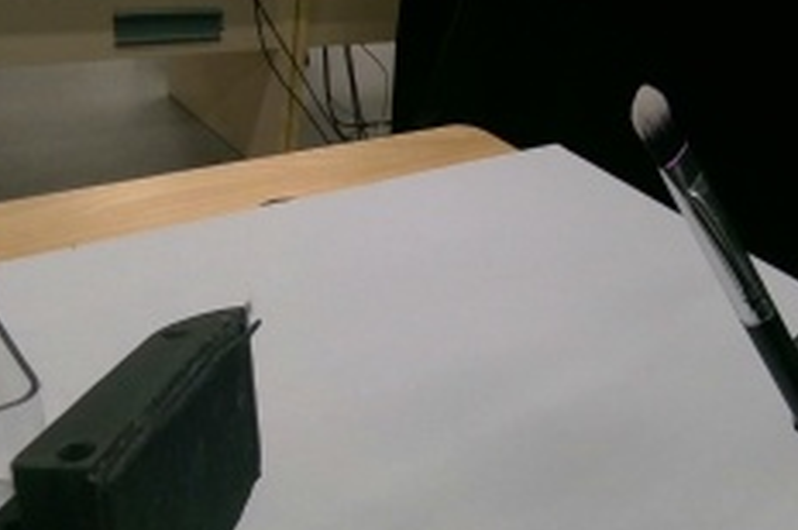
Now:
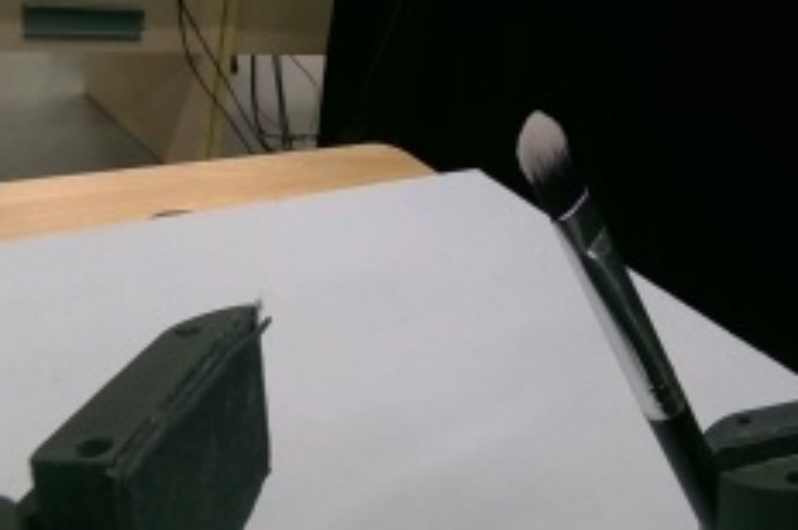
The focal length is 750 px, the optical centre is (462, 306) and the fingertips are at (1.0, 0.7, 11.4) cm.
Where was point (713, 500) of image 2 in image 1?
out of view
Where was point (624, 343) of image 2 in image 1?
[724, 267]
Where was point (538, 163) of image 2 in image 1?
[647, 123]
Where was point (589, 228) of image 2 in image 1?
[689, 173]
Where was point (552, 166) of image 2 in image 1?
[658, 125]
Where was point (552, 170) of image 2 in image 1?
[658, 128]
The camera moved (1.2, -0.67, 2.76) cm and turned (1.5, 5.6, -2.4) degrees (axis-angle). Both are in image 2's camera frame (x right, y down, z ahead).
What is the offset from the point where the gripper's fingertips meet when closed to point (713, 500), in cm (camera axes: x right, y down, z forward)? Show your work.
Same point in image 1: out of view, so can't triangulate
Estimated depth ≈ 13.2 cm
Right of the camera = (x - centre x) * depth / focal length = (713 - 462) * 13.2 / 750 = 4.4 cm
Down from the camera = (y - centre y) * depth / focal length = (500 - 306) * 13.2 / 750 = 3.4 cm
Offset = (right, down, depth) - fingertips = (4.4, 3.4, 13.2) - (1.0, 0.7, 11.4) = (3.4, 2.7, 1.8) cm
Between the fingers? no
